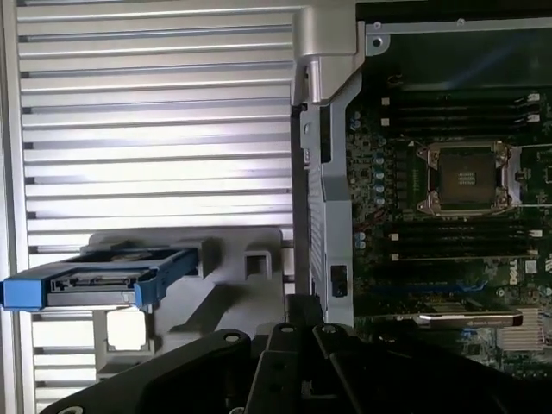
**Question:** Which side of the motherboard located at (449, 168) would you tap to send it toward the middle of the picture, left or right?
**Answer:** right

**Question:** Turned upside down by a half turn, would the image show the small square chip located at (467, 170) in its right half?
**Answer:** no

